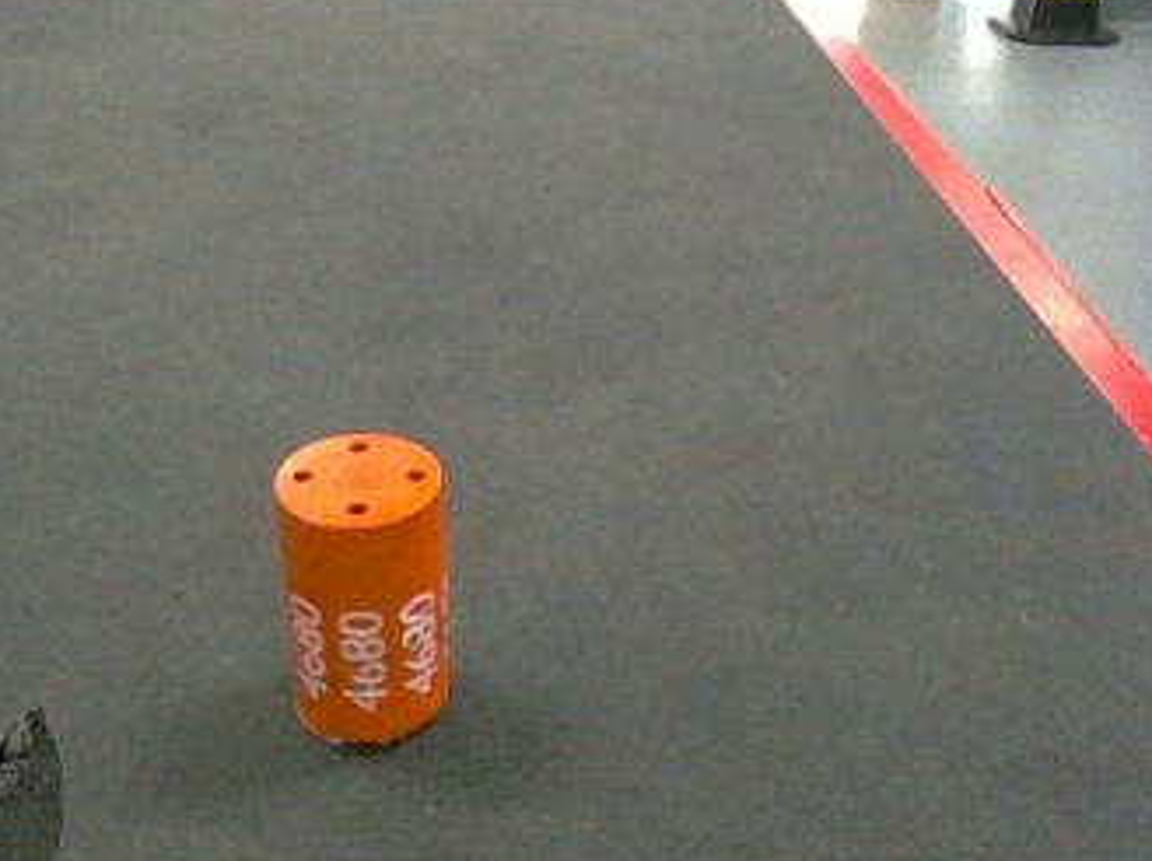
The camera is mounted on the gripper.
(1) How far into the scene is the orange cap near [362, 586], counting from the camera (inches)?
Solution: It's 14.3 inches away.
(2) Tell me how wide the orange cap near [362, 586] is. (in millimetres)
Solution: About 44 millimetres across.
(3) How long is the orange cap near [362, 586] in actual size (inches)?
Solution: It's 3.5 inches long.
